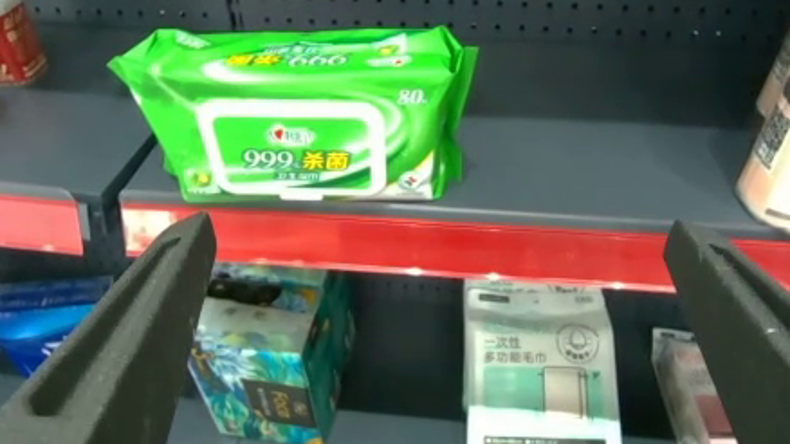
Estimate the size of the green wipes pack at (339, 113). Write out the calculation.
True span ~ 19.3 cm
Edge pixels: (147, 115), (461, 113)
Span in the image = sqrt((461 - 147)**2 + (115 - 113)**2) = 314 px
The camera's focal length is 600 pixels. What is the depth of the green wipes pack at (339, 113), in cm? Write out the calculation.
Distance = focal length * true span / span in the image = 600 * 19.3 / 314 = 36.9 cm
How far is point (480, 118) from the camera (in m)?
0.498
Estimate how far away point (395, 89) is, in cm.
34.6
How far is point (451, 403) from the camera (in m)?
0.748
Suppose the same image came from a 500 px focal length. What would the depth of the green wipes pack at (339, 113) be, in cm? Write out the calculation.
Distance = focal length * true span / span in the image = 500 * 19.3 / 314 = 30.7 cm
